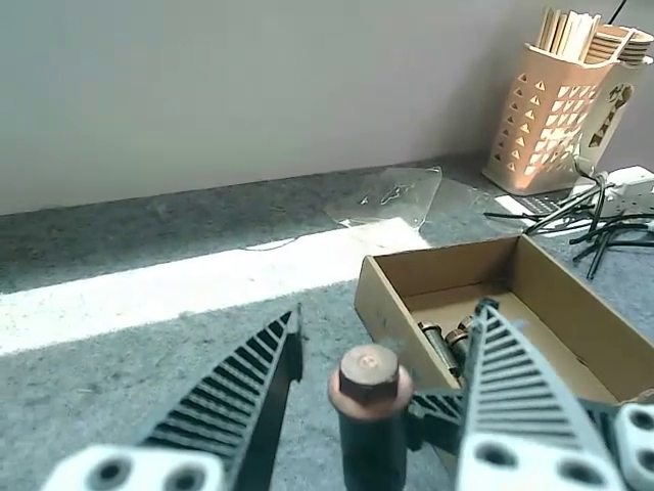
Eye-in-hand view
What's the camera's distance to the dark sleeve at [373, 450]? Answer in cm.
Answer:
Around 11.5 cm
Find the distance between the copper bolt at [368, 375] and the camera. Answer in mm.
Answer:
Around 107 mm
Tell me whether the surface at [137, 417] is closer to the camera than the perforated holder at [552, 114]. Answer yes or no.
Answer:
Yes
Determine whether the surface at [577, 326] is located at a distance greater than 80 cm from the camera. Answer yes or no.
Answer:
No
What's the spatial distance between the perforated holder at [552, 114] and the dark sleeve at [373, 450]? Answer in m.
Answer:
Around 0.491 m
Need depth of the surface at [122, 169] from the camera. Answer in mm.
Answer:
Around 434 mm
